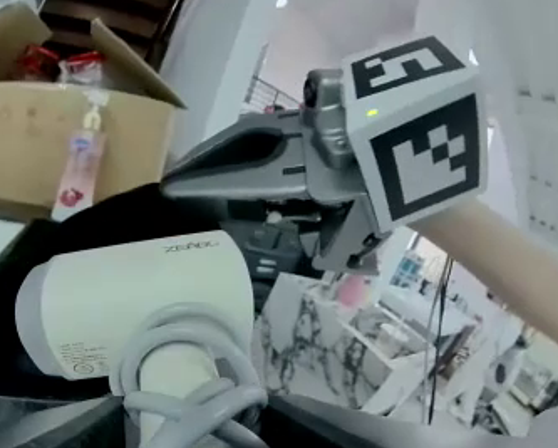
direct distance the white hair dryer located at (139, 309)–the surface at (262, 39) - 38.4 inches.
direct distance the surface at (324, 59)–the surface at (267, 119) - 200.5 inches.
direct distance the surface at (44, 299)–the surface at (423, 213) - 7.8 inches.
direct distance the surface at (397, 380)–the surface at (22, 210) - 37.1 inches.
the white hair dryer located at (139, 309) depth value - 3.9 inches.
